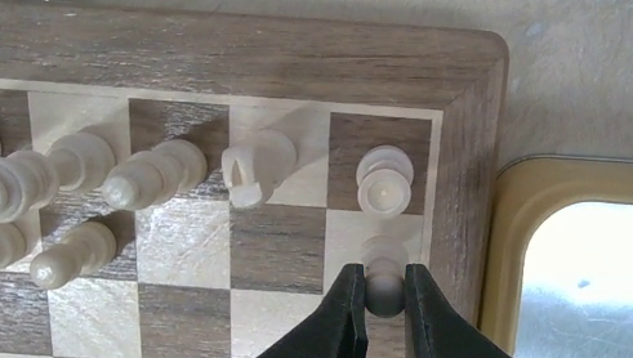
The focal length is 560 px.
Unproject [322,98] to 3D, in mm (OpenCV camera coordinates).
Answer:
(3, -24, 172)

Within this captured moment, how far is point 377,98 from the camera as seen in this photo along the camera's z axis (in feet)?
0.557

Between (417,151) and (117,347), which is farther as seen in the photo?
(117,347)

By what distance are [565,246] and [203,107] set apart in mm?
133

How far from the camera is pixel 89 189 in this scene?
17.7 cm

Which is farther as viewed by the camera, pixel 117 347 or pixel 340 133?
pixel 117 347

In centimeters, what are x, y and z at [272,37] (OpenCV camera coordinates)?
(-1.2, -4.1, 17.0)

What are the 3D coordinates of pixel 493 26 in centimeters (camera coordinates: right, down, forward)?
(5.9, -5.1, 18.4)

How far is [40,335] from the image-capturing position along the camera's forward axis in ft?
0.656

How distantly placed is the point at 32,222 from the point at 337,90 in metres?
0.107

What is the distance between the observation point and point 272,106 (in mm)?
174

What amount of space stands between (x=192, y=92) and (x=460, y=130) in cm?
8.2

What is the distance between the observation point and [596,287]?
0.195 metres

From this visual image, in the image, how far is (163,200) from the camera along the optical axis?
155 millimetres

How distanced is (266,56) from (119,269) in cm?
8.5

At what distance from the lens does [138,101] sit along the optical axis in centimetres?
17.9

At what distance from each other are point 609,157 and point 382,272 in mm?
105

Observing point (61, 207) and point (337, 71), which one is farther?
point (61, 207)

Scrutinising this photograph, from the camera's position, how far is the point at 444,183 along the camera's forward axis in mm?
172

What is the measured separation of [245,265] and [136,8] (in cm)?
8.4

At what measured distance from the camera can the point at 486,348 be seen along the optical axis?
8.5 cm
